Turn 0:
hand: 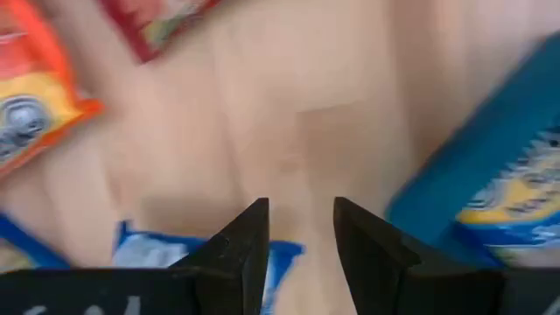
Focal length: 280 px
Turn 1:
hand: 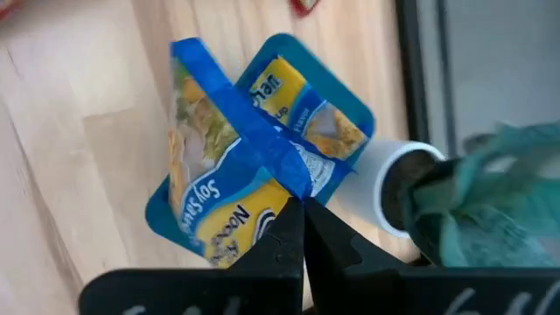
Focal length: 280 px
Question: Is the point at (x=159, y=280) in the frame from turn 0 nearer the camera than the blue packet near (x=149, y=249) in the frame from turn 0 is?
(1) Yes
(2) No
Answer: 1

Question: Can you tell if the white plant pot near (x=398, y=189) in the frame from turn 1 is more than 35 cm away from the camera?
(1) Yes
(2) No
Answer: 2

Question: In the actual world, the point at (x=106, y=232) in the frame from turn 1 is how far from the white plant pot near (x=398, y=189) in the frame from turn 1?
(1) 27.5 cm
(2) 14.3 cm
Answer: 1

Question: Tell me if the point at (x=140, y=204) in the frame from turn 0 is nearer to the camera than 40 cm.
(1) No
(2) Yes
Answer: 2

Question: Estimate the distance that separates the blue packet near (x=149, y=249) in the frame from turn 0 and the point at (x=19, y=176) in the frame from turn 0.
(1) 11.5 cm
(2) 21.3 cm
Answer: 1

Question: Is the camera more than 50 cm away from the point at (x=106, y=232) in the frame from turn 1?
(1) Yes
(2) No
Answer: 2

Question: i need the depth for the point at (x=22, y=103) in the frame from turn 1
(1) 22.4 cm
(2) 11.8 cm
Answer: 1

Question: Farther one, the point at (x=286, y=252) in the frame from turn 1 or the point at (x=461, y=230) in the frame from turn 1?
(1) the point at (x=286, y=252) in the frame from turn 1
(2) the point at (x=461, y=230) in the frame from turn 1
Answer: 2

